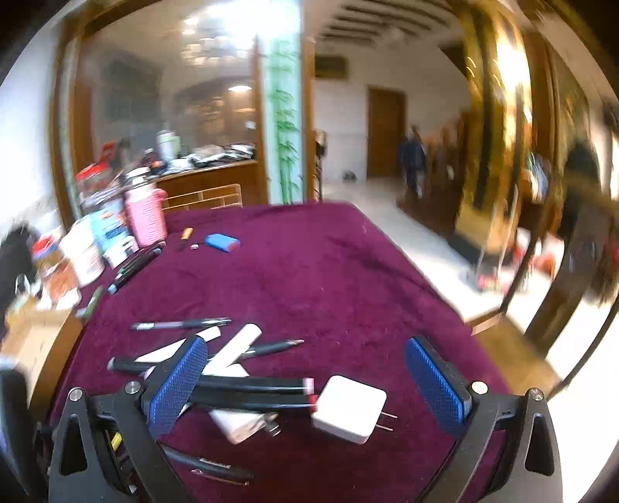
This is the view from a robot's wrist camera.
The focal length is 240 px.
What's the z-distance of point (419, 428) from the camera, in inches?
From where the picture was taken, point (419, 428) is about 6.2 inches away.
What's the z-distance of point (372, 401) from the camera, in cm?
The camera sees point (372, 401) at a depth of 16.9 centimetres.
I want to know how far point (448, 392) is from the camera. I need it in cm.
In camera coordinates, point (448, 392) has a depth of 6.4 centimetres.
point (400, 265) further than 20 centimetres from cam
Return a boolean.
True
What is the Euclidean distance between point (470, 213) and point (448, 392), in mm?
Straight-line distance, point (470, 213) to point (448, 392): 2217 millimetres.
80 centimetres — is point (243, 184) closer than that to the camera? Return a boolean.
False
